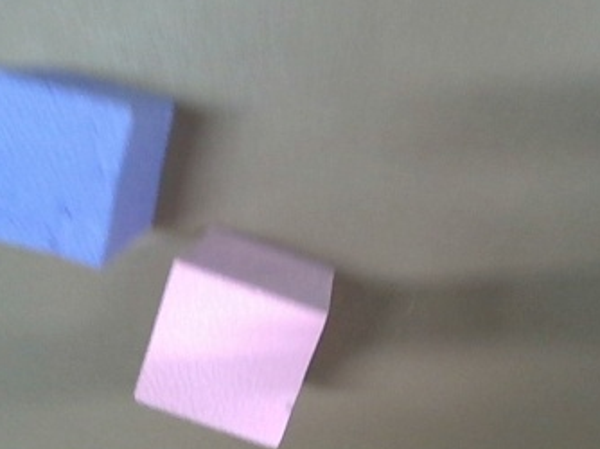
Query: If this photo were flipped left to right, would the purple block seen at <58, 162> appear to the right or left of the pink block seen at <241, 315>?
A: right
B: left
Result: A
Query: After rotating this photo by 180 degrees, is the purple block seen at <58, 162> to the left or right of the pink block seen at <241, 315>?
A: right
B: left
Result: A
